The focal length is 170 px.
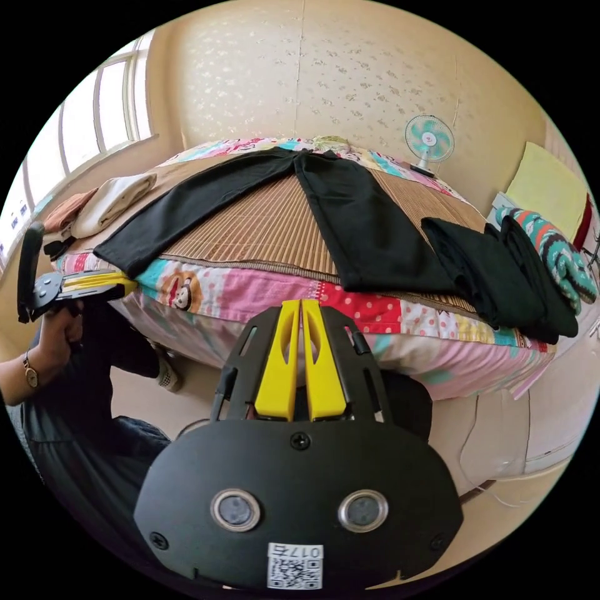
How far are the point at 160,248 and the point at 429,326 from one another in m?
0.42

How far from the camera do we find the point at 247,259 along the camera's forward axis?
213 millimetres

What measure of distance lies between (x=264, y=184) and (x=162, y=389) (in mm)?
955

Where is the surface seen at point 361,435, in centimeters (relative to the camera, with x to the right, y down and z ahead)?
(2.0, 4.1, 4.4)

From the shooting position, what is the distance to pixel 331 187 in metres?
0.40

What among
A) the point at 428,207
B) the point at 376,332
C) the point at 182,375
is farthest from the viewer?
the point at 182,375

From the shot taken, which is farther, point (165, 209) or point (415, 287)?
point (165, 209)

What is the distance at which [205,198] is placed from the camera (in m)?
0.34

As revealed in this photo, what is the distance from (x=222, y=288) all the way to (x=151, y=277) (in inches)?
5.25

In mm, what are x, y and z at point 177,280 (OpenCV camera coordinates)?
(-171, -35, 209)

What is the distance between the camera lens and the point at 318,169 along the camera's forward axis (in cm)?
48.5

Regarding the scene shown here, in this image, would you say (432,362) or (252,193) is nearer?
(432,362)

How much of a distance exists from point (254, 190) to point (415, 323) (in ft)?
1.49

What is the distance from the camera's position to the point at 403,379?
0.21 metres

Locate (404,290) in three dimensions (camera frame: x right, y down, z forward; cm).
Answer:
(14.3, -2.0, 21.3)

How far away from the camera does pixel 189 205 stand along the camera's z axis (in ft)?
1.03

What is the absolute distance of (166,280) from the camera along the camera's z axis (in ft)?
0.68

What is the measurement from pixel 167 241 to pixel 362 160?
3.427ft

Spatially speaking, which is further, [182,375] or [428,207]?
[182,375]

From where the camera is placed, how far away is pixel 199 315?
0.21 metres

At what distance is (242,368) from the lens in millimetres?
72

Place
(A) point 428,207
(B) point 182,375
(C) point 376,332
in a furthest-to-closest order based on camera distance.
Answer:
(B) point 182,375
(A) point 428,207
(C) point 376,332

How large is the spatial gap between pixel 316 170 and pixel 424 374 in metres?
0.62
